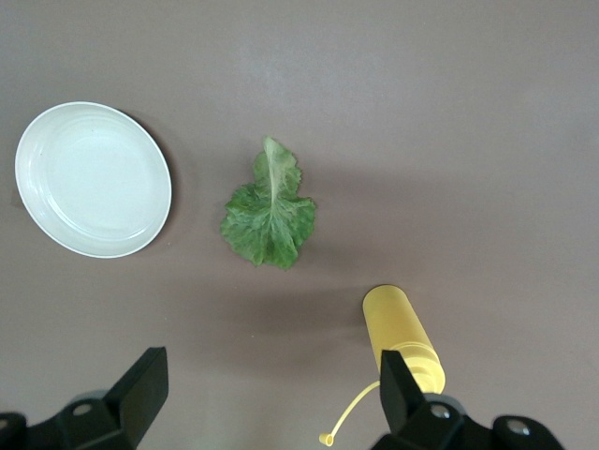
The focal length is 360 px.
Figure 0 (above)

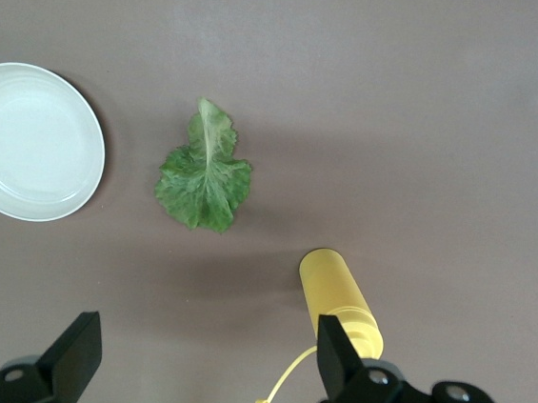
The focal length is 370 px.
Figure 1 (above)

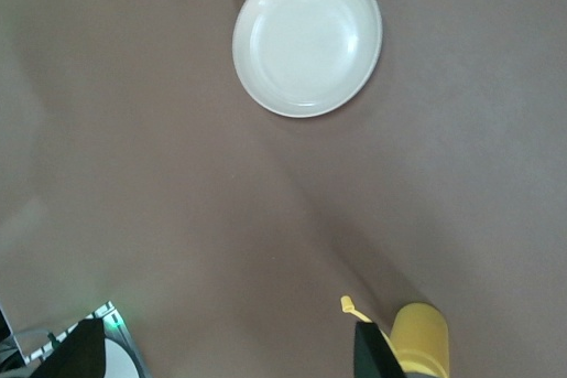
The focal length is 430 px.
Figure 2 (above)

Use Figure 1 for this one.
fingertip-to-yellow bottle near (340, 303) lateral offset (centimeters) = 12 to the right
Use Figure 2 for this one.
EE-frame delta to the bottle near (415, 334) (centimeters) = 17 to the right; 13 down; 26 forward
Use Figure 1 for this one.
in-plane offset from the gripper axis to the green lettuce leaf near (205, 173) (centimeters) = 3 to the left; 4 up
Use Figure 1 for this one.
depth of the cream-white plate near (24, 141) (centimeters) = 47
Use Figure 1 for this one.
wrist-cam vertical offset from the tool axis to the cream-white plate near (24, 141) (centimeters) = 8 up
